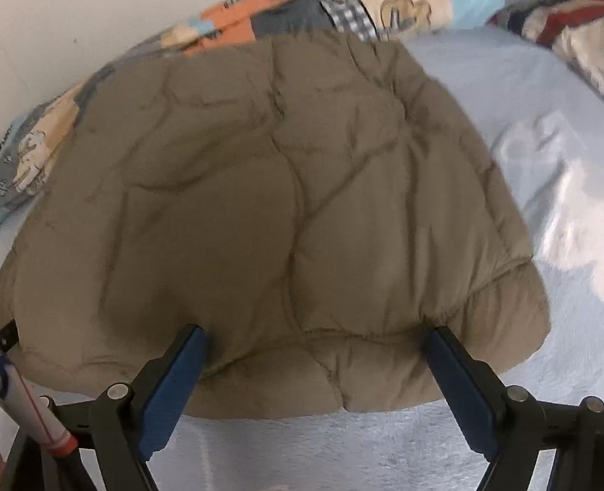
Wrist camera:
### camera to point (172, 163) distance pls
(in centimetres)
Approx. 16 cm.

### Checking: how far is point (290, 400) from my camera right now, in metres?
Approx. 0.12 m.

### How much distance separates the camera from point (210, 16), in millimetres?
Approx. 442 mm.

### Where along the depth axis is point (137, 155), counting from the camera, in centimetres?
Approx. 17 cm.

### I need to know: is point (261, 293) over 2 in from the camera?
Yep.

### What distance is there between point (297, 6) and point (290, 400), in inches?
Approx. 21 in.

